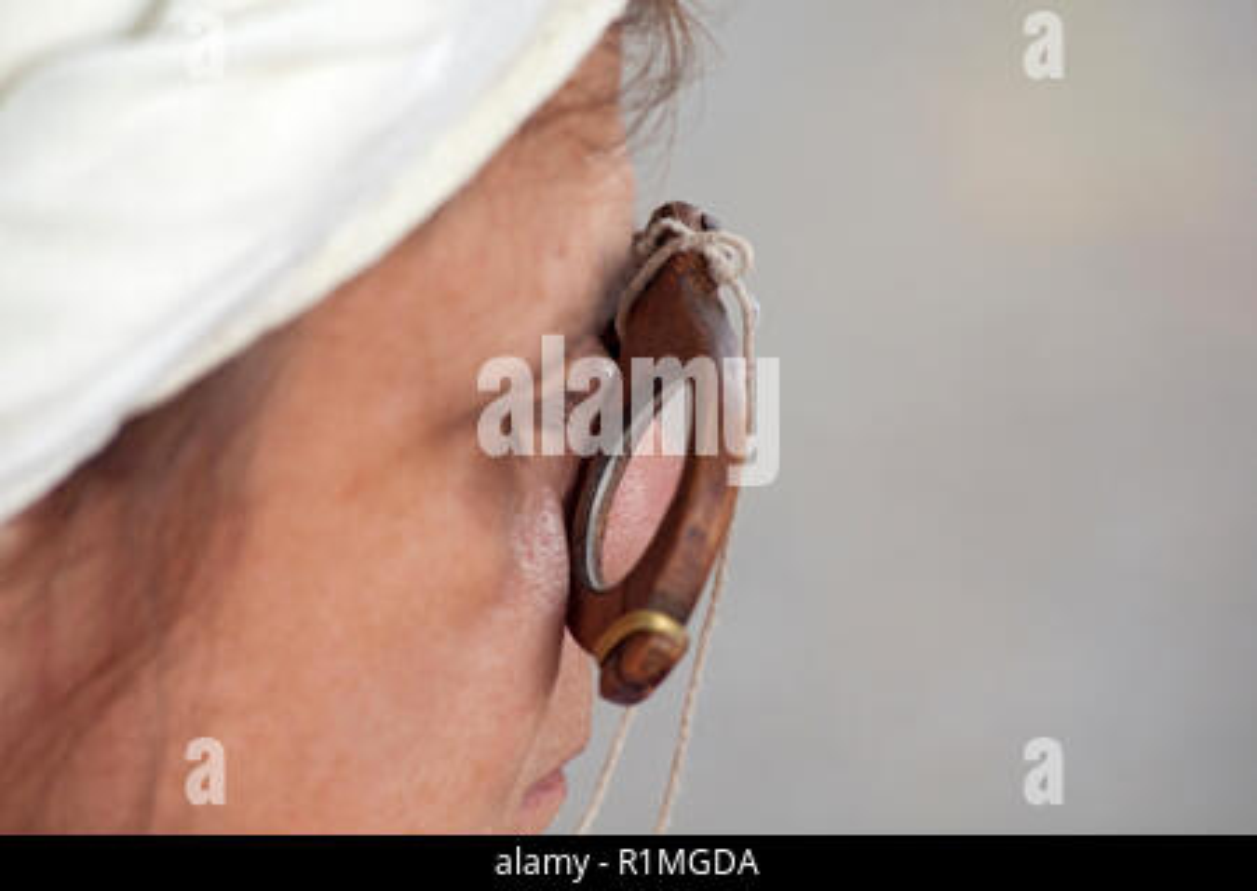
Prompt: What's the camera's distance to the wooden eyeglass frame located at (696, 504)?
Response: Around 45 cm

